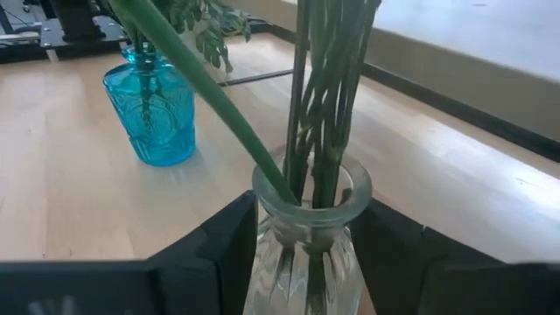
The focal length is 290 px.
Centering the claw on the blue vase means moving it 11.2 centimeters to the left and 2.4 centimeters up.
